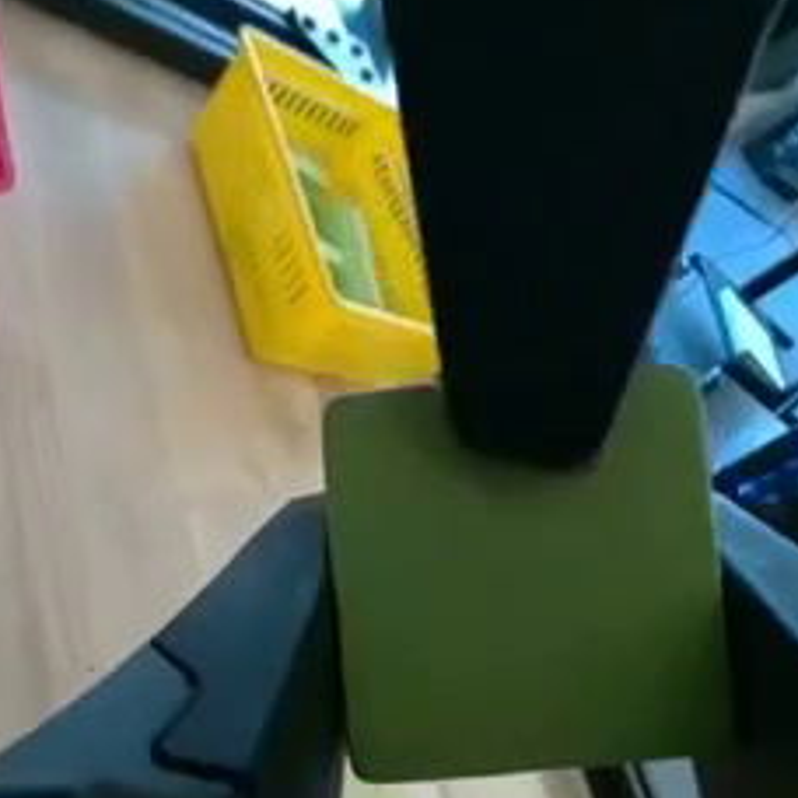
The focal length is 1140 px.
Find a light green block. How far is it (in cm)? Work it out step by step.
Pixel: (526, 579)
Edges: (336, 592), (717, 559)
Size in the image = √((717 − 336)² + (592 − 559)²) = 382 px
Actual size ≈ 2.9 cm
Distance from the camera = focal length × actual size / size in the image = 1140 × 2.9 / 382 = 8.7 cm
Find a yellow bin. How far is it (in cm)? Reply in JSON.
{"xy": [309, 274], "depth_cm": 45.1}
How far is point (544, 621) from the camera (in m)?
0.087
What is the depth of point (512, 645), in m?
0.087
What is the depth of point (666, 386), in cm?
9.0
